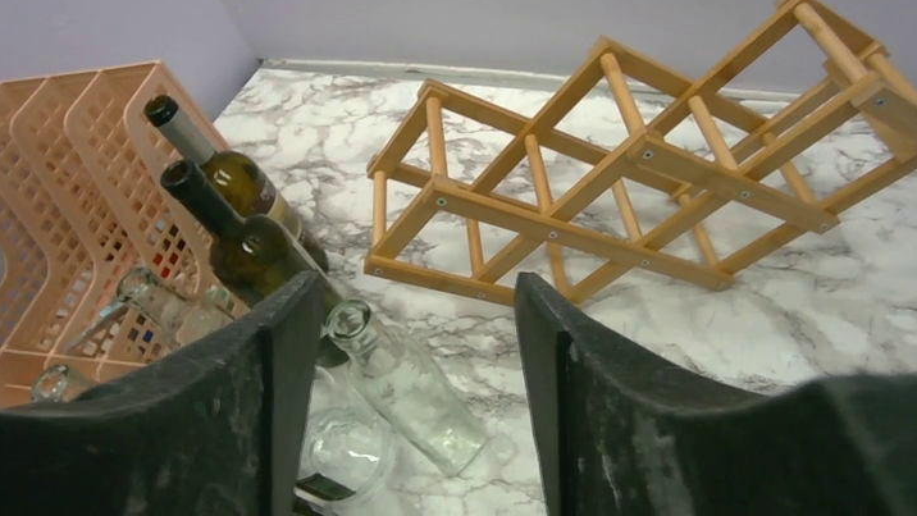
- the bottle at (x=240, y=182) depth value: 550 mm
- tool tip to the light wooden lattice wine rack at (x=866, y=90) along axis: 211 mm
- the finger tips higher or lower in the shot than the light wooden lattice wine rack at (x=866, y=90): Lower
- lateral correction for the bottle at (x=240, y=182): Left
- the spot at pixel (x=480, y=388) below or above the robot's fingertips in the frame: Below
